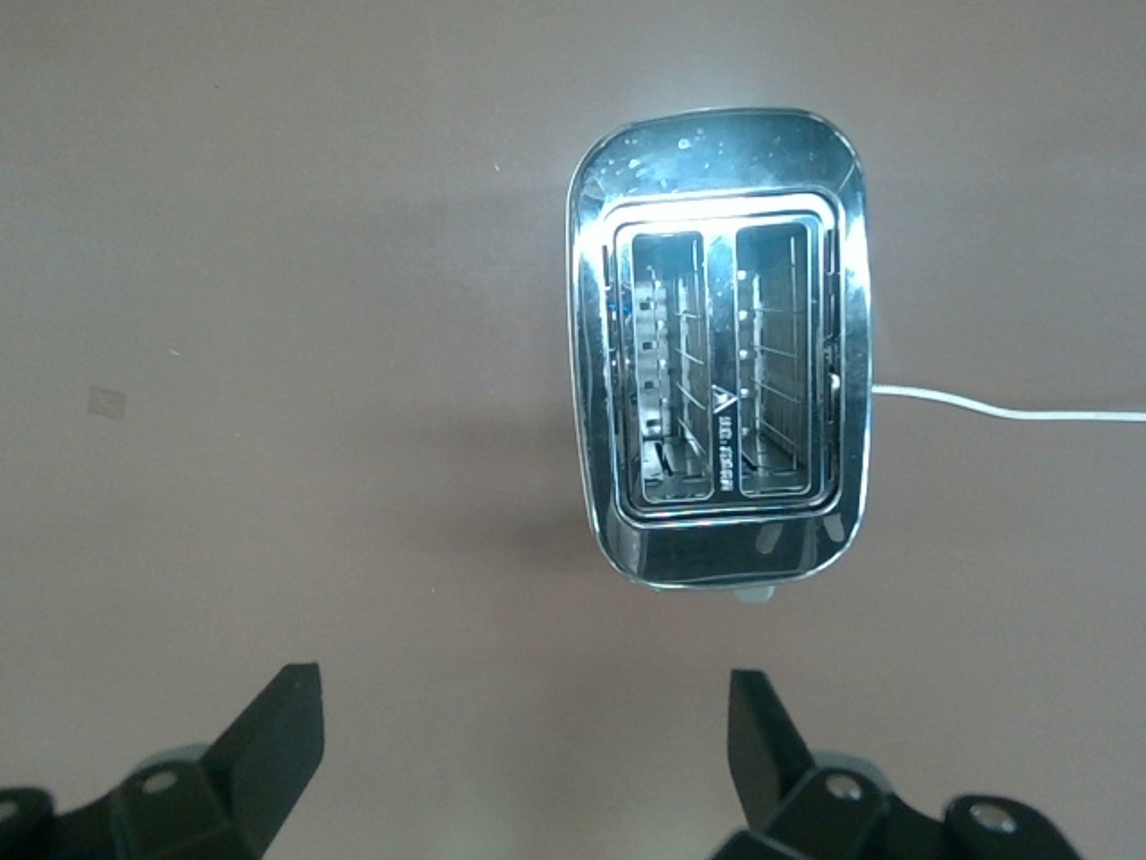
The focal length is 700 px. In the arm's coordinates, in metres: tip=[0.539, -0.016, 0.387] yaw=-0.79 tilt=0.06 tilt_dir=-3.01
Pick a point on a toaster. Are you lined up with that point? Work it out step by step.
Toaster: at (720, 341)
Where the gripper would land: (576, 428)
Gap right in the picture ≈ 0.082 m
Gap up in the picture ≈ 0.073 m
Picture right, in the arm's axes = (cos(yaw), sin(yaw)) = (cos(-0.79), sin(-0.79)) = (0.704, -0.710)
Picture up, in the arm's axes = (-sin(yaw), cos(yaw)) = (0.710, 0.704)
Move = gap right × picture right + gap up × picture up = 0.082 × (0.704, -0.710) + 0.073 × (0.710, 0.704) = (0.110, -0.007) m
Target = tip + move = (0.539, -0.016) + (0.110, -0.007) = (0.649, -0.023) m
Length of the move = √(0.110² + (-0.007)²) = 0.110 m
Lined up (within 0.02 m)? 0.110 ≥ 0.02, so no
